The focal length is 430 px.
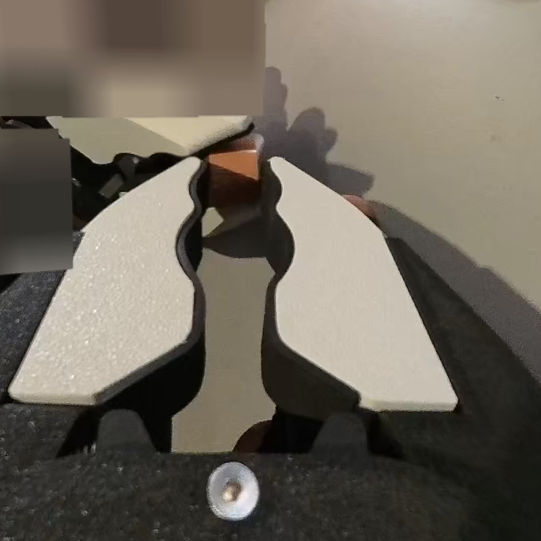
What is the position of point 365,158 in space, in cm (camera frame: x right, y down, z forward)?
(4.6, -5.7, 20.6)

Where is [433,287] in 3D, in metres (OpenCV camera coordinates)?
(0.031, 0.002, 0.089)

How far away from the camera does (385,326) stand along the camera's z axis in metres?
0.08

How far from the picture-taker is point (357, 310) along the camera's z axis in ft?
0.27

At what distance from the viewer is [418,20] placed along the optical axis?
7.70 inches

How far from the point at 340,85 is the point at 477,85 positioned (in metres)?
0.08

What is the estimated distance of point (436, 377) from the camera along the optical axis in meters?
0.07

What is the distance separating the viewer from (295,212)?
103 mm

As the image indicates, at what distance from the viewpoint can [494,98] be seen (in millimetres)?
165

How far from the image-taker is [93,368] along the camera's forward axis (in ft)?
0.23

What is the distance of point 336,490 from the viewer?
57 mm

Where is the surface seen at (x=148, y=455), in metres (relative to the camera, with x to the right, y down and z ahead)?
(-0.015, 0.022, 0.058)

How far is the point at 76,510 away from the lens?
5.2cm

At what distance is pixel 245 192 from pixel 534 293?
9.7 cm
